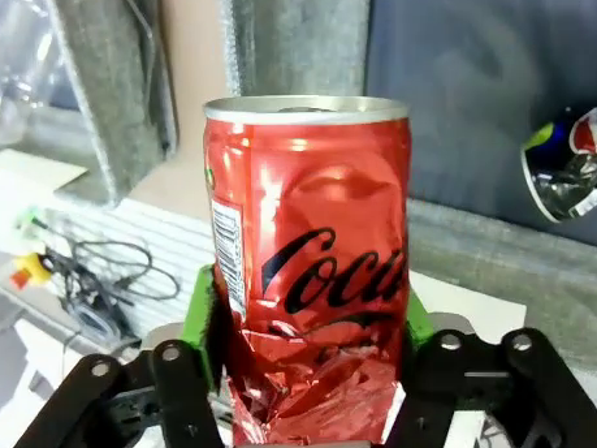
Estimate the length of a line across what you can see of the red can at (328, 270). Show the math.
Actual size: about 4.6 cm
Edges: (217, 270), (407, 270)
Size in the image = 407 - 217 = 190 px
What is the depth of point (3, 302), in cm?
246.2
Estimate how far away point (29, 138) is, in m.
0.411
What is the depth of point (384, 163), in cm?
9.8
